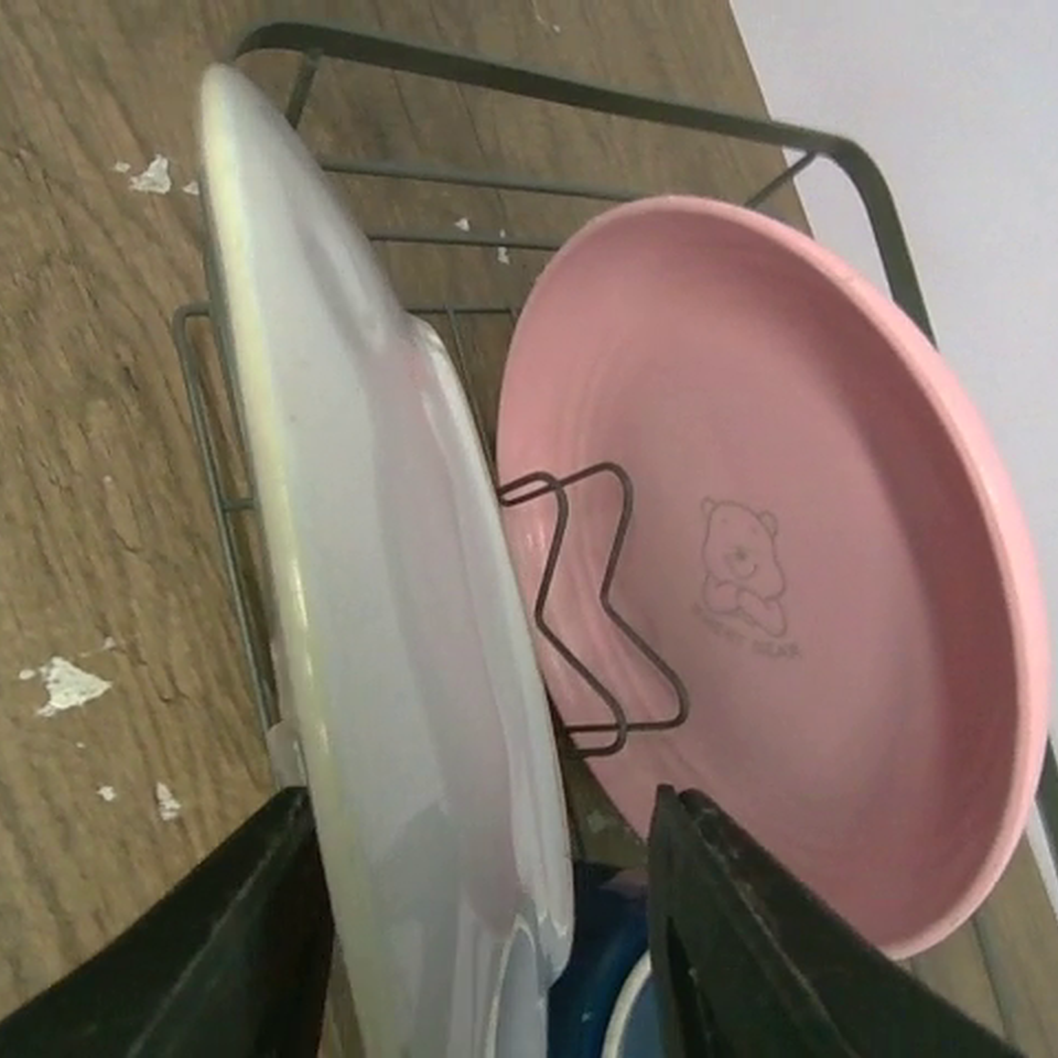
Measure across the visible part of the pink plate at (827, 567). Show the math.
Physical span ≈ 17.8 cm
Opposite edges: (667, 199), (907, 955)
Span in pixels = √((907 - 667)² + (955 - 199)²) = 793 px
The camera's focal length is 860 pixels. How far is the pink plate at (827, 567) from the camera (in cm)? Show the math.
Distance = focal length × physical span / span in pixels = 860 × 17.8 / 793 = 19.3 cm
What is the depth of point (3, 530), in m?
0.233
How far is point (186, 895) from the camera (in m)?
0.066
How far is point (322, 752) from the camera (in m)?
0.076
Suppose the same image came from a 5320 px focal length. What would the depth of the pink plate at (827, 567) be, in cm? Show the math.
Distance = focal length × physical span / span in pixels = 5320 × 17.8 / 793 = 119.4 cm
